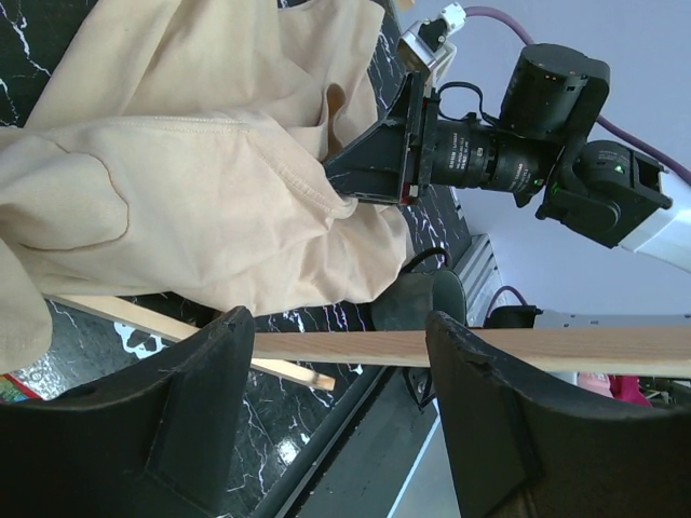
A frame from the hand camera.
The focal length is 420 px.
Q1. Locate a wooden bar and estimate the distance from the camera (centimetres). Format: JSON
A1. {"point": [346, 348], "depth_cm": 23.1}

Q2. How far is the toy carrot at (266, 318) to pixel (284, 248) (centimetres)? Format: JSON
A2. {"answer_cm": null}

